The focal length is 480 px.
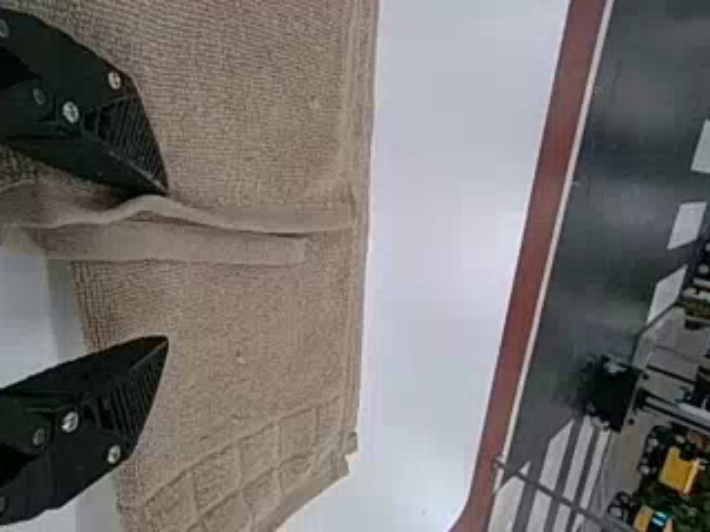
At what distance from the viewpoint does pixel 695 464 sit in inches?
297.47

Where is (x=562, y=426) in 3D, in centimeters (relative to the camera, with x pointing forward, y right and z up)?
(413.3, 175.2, -136.4)

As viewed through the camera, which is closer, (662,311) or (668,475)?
(662,311)

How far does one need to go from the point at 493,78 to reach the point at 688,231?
23.368 ft

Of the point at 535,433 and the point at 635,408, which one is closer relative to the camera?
the point at 535,433

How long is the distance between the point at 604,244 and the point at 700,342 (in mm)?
5571

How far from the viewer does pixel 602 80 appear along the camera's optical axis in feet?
9.249

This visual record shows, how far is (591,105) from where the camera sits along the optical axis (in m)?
2.797

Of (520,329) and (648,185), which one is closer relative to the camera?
(520,329)

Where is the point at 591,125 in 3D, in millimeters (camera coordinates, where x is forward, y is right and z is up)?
(2859, 1382, 828)

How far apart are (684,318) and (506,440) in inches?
220.73

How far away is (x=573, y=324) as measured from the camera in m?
3.663

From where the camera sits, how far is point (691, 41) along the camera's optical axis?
4.000m

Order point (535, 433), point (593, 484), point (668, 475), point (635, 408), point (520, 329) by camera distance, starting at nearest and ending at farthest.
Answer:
point (520, 329) < point (535, 433) < point (635, 408) < point (593, 484) < point (668, 475)

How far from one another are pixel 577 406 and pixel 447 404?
4.524 metres

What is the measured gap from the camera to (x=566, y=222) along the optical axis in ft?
9.794

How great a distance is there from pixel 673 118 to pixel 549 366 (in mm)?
2530

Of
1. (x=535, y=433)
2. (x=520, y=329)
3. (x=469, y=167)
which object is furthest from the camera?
(x=535, y=433)

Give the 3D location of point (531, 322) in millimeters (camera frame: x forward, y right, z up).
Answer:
(2990, 1077, -347)

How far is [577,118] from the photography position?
2.699 metres

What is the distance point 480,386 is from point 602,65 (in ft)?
9.409

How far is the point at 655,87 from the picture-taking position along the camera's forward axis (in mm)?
3616

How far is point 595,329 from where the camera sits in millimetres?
4167
